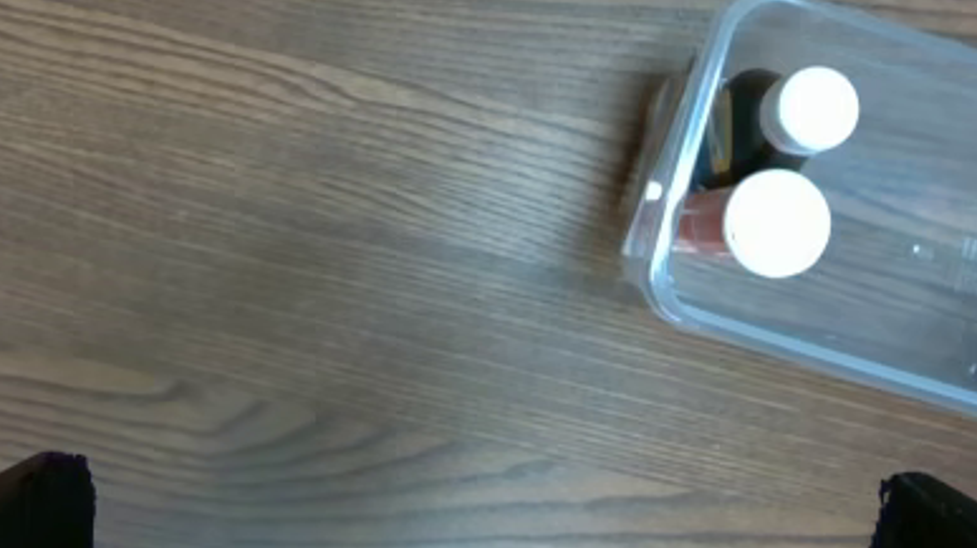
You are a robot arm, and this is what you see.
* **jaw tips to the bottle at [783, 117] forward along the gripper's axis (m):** 0.203
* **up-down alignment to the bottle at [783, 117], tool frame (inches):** down by 1.0
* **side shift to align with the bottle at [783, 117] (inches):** right by 4.2
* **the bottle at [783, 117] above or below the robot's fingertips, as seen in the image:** above
